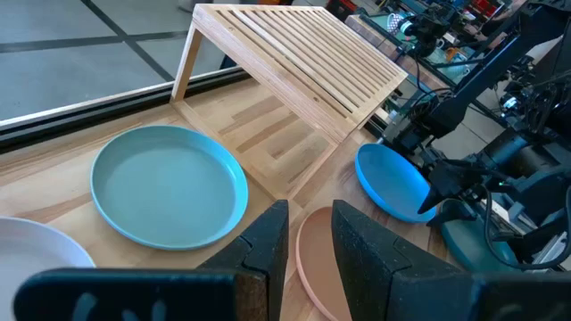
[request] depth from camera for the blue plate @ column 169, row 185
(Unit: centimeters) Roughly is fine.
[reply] That's 37cm.
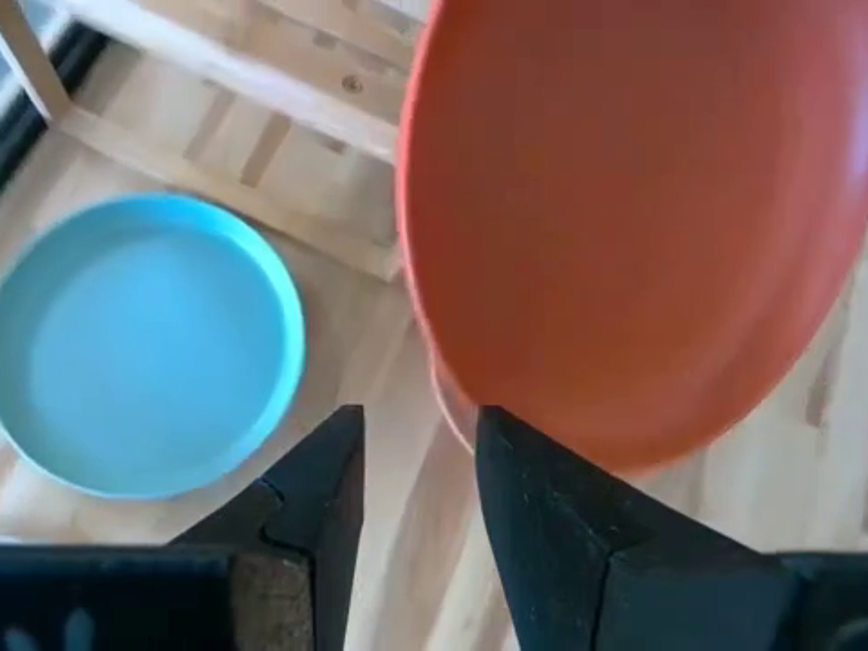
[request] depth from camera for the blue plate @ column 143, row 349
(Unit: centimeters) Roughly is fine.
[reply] That's 37cm.
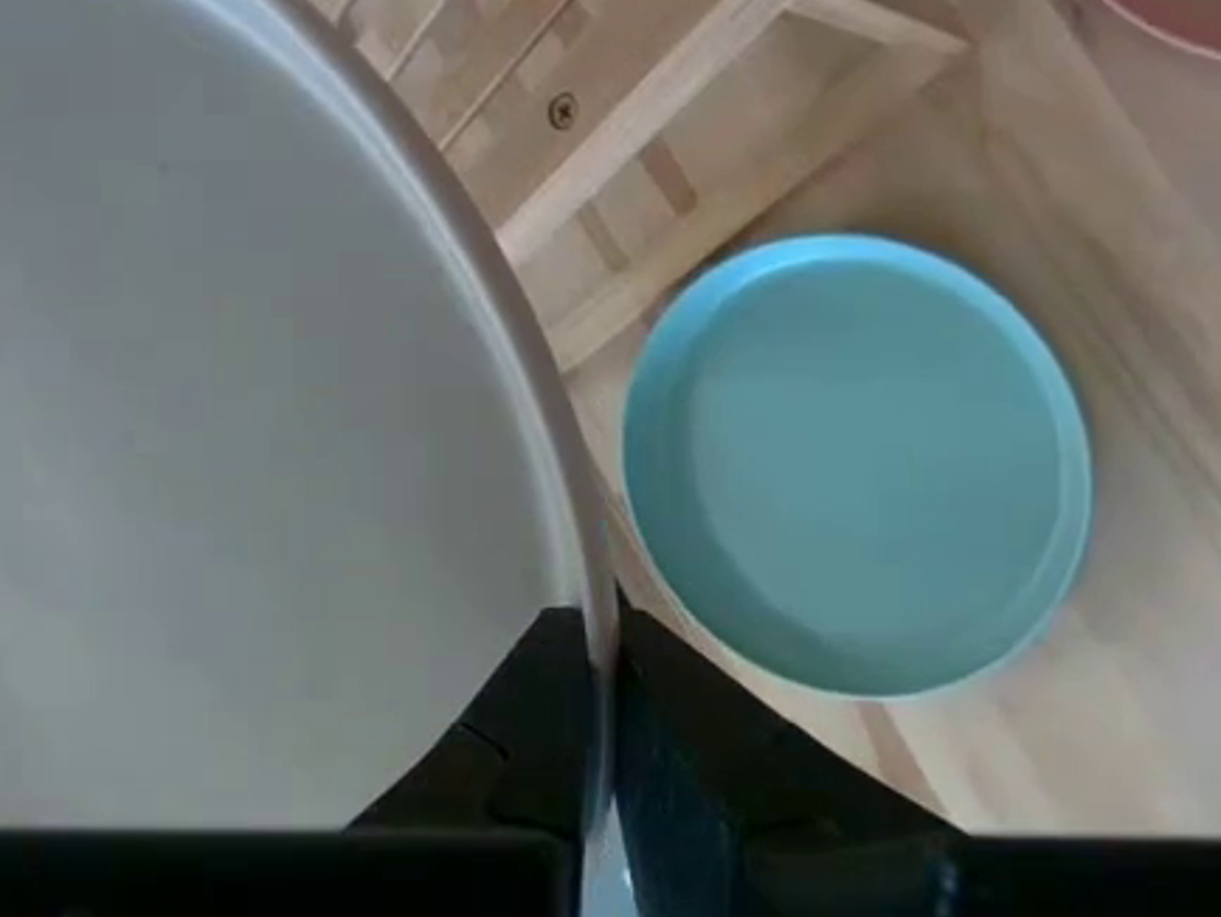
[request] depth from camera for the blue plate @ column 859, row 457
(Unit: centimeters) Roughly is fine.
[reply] That's 37cm.
